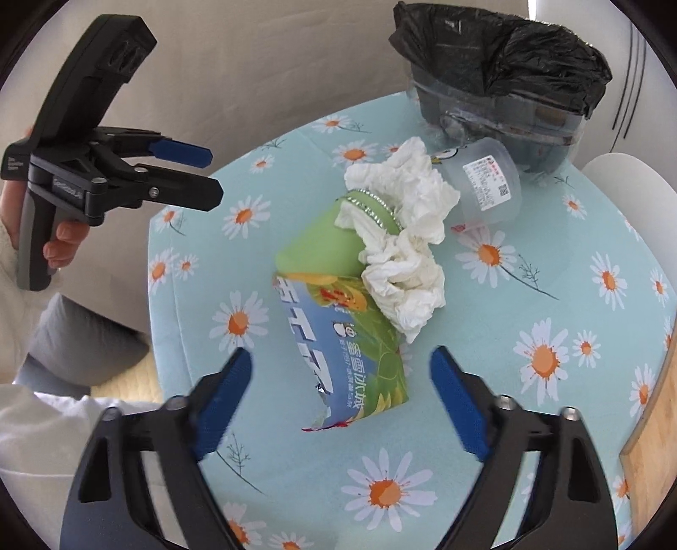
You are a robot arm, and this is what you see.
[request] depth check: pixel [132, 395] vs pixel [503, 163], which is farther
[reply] pixel [132, 395]
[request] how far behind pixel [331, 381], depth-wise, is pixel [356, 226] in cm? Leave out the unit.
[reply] 7.9
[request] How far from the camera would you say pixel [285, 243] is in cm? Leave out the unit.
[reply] 25.0
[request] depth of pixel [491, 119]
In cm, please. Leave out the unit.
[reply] 16.9
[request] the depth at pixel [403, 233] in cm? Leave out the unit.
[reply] 17.5
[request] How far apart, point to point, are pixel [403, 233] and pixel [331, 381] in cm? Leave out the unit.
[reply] 11.4
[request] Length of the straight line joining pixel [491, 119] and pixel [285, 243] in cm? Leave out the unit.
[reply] 23.2
